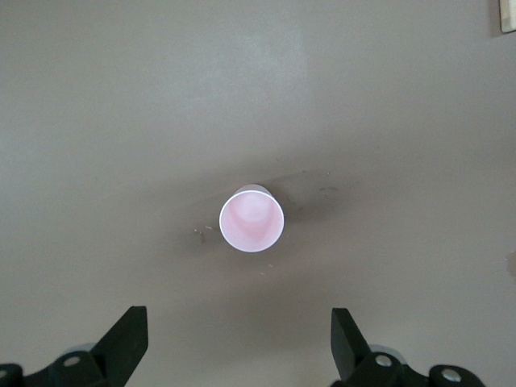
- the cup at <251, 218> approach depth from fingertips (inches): 11.0
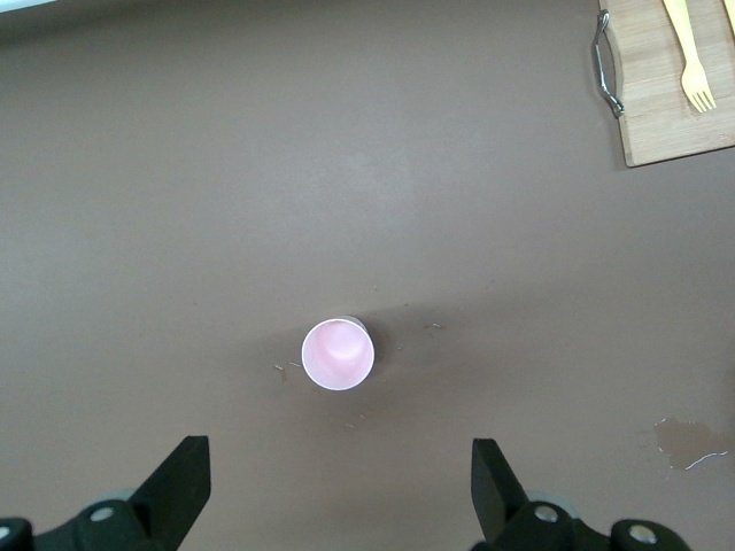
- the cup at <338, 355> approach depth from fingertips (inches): 14.5
